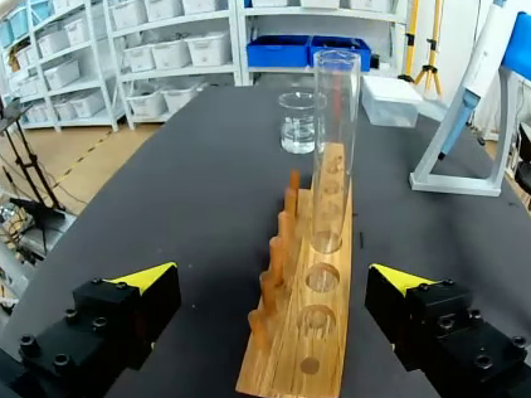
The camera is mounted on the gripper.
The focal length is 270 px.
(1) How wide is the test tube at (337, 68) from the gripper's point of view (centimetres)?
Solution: About 1.9 cm
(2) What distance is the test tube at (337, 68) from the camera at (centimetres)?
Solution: About 10.2 cm
